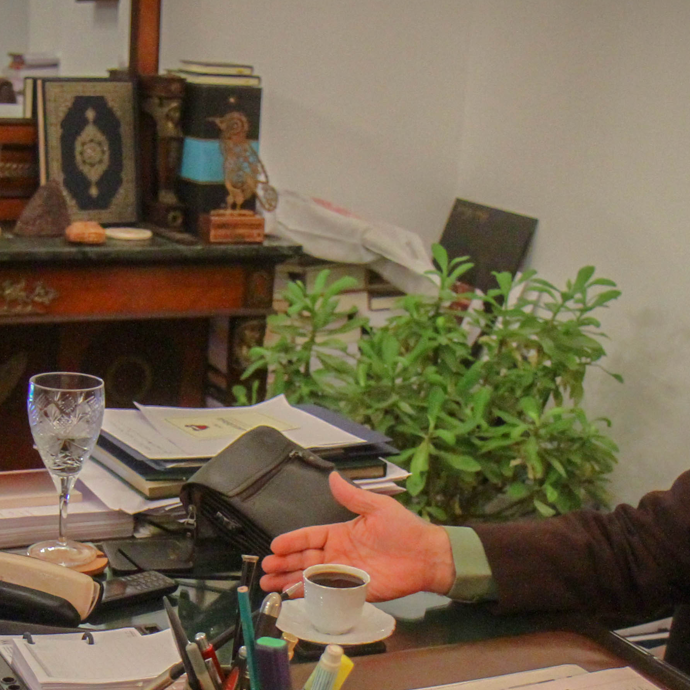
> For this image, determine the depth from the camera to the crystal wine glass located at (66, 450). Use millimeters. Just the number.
1683
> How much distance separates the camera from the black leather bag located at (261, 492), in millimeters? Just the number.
1696
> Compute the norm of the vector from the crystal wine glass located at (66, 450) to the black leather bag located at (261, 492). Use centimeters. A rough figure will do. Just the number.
18
